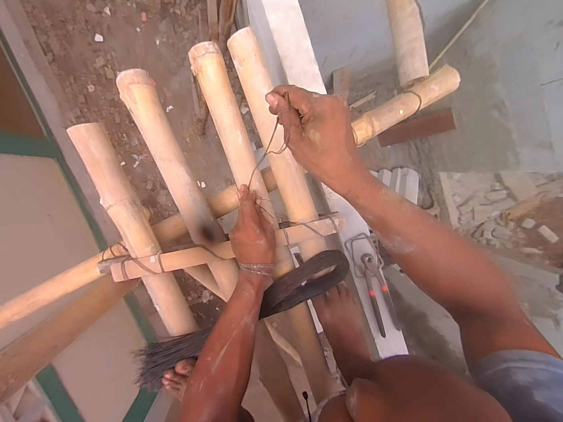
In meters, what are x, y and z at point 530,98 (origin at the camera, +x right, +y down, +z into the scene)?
(1.341, -0.603, 1.416)

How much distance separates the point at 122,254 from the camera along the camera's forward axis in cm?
57.0

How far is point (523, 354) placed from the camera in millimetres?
249

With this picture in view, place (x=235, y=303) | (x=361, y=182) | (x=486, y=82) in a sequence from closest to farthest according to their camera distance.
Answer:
(x=361, y=182) → (x=235, y=303) → (x=486, y=82)

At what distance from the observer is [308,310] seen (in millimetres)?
559

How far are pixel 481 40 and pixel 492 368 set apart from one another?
1983 mm

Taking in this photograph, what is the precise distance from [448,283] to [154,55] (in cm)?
287.0

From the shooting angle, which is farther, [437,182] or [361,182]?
[437,182]

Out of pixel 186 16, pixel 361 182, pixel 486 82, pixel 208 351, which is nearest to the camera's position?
pixel 361 182

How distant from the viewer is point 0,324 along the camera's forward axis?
583 mm

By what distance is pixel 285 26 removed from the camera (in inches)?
22.33

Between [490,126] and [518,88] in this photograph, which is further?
[490,126]

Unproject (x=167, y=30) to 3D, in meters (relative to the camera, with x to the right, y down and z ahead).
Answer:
(-1.001, -1.579, 2.308)

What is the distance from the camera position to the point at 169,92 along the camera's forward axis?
2.479 m

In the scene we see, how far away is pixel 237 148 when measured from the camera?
1.633 feet

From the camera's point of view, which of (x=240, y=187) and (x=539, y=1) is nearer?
(x=240, y=187)

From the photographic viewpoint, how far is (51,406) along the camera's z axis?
1.578 m

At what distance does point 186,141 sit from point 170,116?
262 mm

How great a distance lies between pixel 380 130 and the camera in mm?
569

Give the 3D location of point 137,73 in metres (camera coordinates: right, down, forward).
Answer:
(-0.258, -0.246, 0.470)

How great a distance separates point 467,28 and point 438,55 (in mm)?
231

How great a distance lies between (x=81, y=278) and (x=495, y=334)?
72.1cm

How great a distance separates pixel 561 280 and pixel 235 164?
2.194 m
